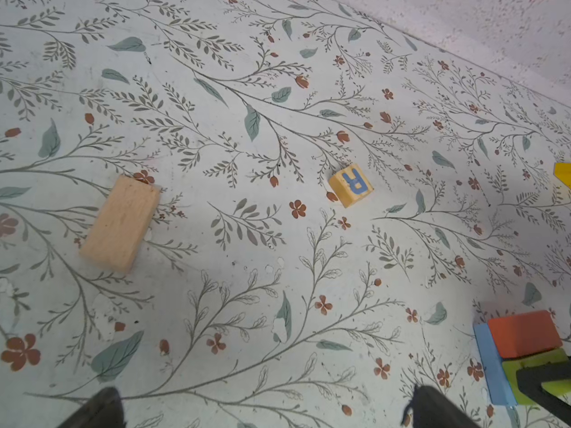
If one arm comes in from the left edge of the photo and another from the right, which arm is nearer to the wood block tower, right or left? Answer: right
If tape were laid horizontally from the left edge of the picture, which would it reach using less tape, the plain tan oblong wood block seen at (120, 223) or the wood block tower? Answer: the plain tan oblong wood block
